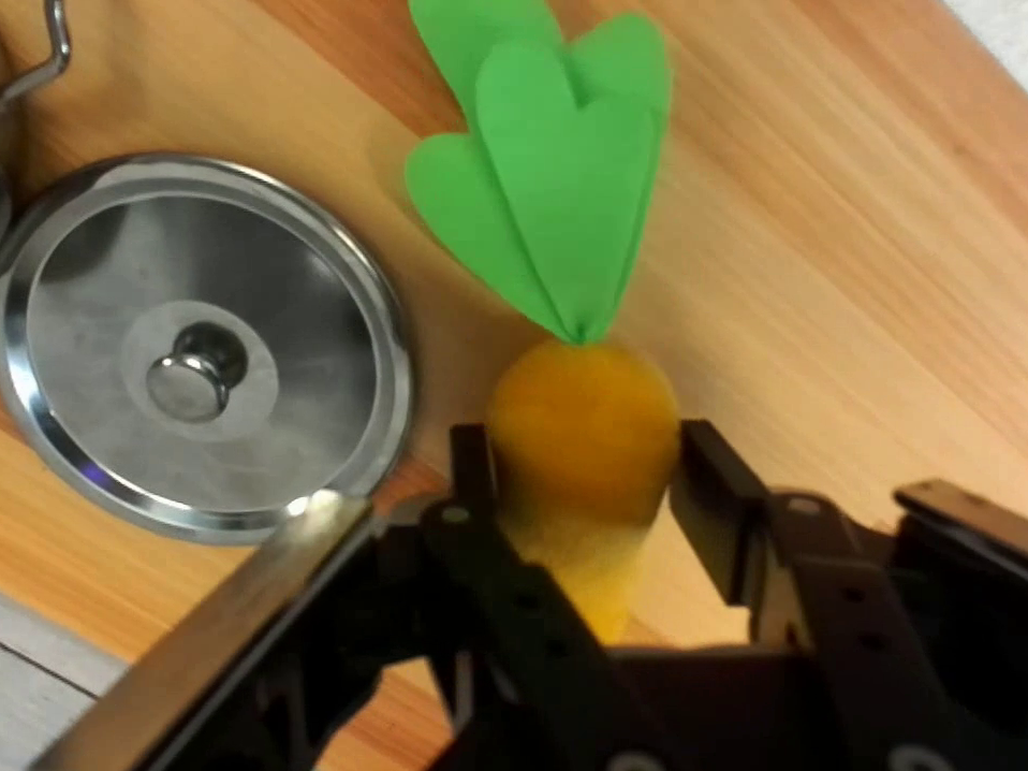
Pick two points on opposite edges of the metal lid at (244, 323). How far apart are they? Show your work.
Physical size ≈ 9.5 cm
Edges: (18, 422), (374, 267)
Size in the image = sqrt((374 - 18)^2 + (422 - 267)^2) = 388 px
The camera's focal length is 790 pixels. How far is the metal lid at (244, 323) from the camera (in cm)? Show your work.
Depth = focal length * physical size / size in the image = 790 * 9.5 / 388 = 19.3 cm
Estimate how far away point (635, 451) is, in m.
0.16
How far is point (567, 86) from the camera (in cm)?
15.5
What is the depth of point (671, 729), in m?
0.08
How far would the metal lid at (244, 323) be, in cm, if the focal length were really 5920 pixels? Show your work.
Depth = focal length * physical size / size in the image = 5920 * 9.5 / 388 = 144.9 cm
